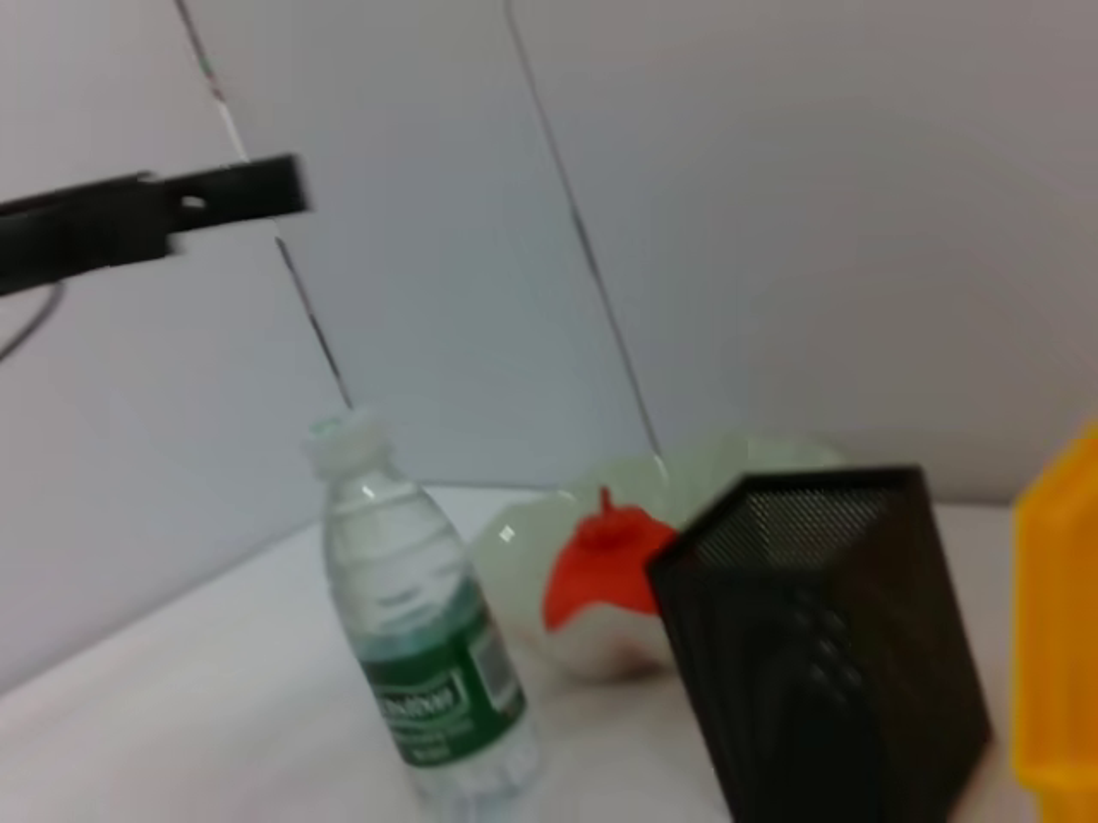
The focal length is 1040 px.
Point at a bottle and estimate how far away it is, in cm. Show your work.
Position in the image: (424, 638)
Endpoints: (347, 636), (477, 583)
Apparent size = sqrt((477 - 347)^2 + (636 - 583)^2) = 140 px
Physical size: about 5.8 cm
Distance = focal length * physical size / apparent size = 1040 * 5.8 / 140 = 43.1 cm
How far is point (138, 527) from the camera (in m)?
0.894
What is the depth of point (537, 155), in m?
0.666
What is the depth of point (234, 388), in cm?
94.2
